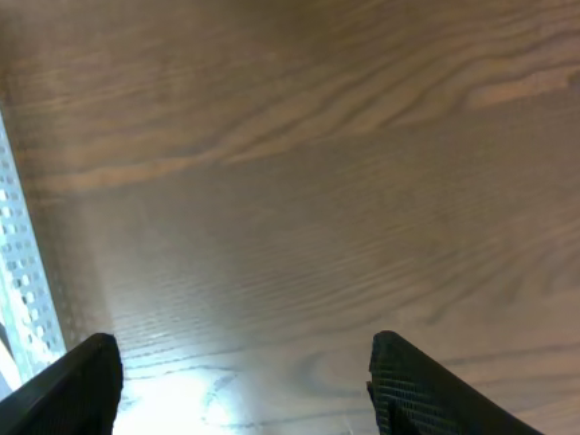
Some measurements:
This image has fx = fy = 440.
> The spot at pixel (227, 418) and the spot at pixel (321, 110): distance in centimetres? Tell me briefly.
approx 28.3 centimetres
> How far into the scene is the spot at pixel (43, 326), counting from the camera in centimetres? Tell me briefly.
The camera is 32.3 centimetres from the spot at pixel (43, 326).
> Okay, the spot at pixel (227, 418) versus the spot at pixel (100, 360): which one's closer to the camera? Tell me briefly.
The spot at pixel (100, 360) is closest.
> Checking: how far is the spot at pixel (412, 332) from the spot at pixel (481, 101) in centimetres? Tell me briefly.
Approximately 21.6 centimetres.
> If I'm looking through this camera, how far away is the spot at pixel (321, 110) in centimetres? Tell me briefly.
I'd say 38.9 centimetres.
